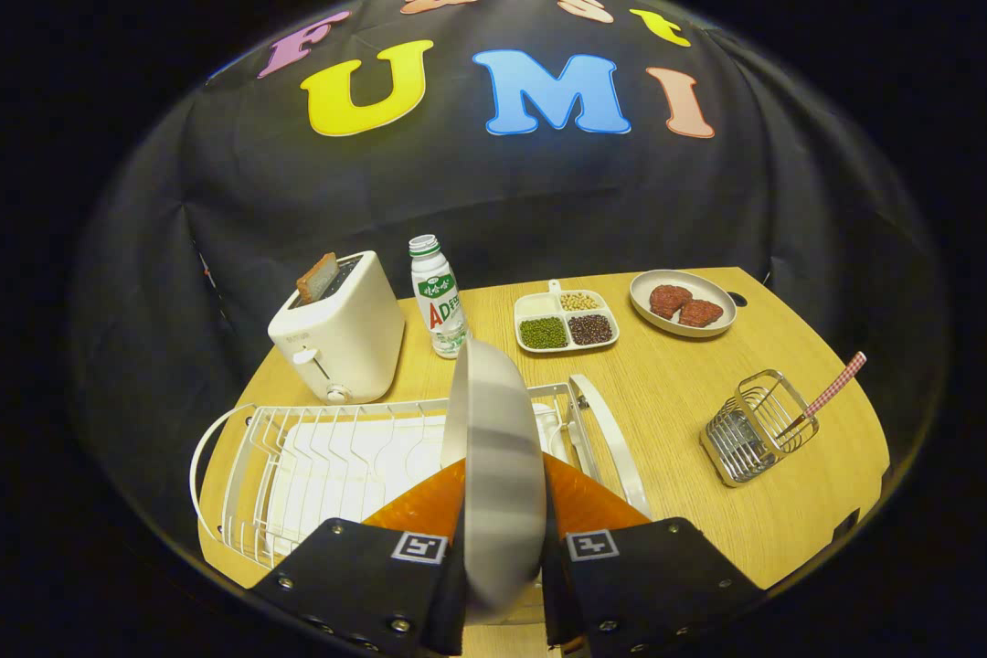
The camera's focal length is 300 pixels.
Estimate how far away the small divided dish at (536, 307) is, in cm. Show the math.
True span ≈ 15.9 cm
Opposite edges: (513, 320), (610, 310)
Span in the image = √((610 − 513)² + (320 − 310)²) = 98 px
Distance from the camera = focal length × true span ÷ span in the image = 300 × 15.9 ÷ 98 = 48.7 cm
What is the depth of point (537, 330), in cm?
45.7
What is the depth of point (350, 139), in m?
0.42
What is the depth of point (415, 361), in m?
0.45
